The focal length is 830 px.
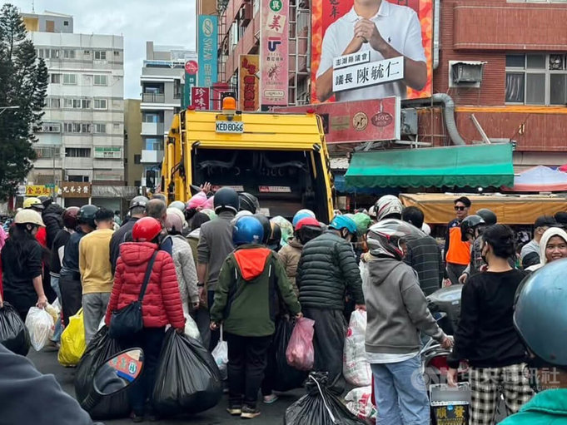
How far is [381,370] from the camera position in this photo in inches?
226

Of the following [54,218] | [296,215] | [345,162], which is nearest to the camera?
[296,215]

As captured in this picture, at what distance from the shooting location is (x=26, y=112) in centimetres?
5330

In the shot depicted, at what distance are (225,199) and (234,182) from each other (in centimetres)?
504

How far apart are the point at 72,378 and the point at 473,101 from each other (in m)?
16.3

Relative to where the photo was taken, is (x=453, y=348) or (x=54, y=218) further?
(x=54, y=218)

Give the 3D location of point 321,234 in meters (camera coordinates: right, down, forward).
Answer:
(0.36, 0.21, 7.76)

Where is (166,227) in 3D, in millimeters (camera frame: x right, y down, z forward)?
(-1186, 151, 8399)

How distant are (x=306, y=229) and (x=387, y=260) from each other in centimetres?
249

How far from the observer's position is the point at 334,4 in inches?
954

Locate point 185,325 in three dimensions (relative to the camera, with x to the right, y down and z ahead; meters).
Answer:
(-0.85, 0.98, 7.22)

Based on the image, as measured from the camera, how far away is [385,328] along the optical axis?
5.63 m

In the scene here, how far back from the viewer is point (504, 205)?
1545 cm

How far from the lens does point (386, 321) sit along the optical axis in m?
5.63

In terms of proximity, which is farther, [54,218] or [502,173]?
[502,173]

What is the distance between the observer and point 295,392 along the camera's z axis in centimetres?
841

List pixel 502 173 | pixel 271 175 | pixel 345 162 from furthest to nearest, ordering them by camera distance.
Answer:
1. pixel 345 162
2. pixel 502 173
3. pixel 271 175

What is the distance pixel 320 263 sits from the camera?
7.57 meters

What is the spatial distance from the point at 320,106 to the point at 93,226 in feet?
51.0

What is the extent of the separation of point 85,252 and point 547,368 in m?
6.80

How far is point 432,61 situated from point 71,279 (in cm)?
1559

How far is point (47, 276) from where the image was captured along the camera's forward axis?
36.1ft

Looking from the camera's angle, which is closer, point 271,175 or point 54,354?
point 54,354
